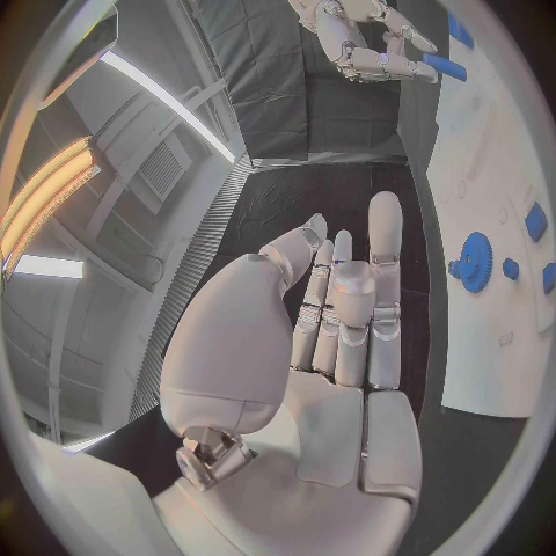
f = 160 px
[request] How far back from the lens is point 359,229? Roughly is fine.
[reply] Approximately 32 inches.
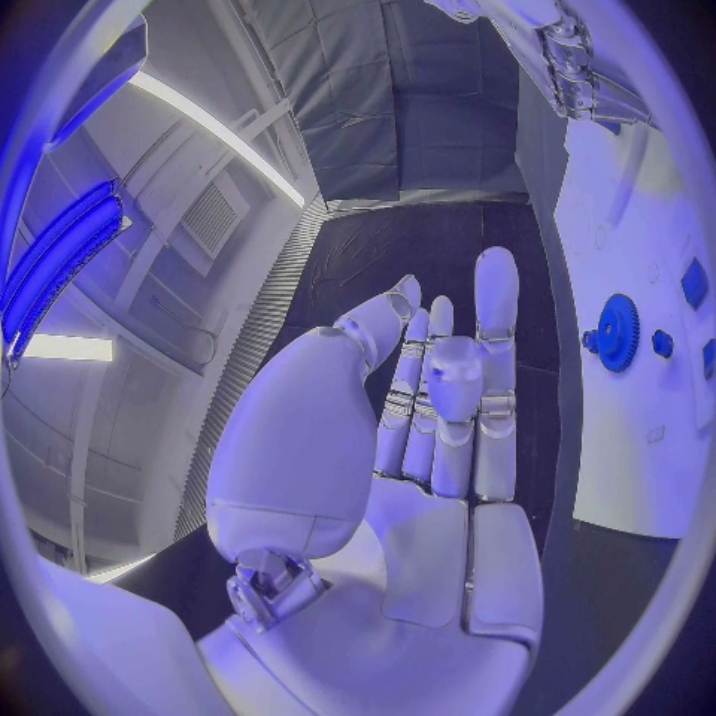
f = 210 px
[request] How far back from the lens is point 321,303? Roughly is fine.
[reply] Approximately 42 inches.
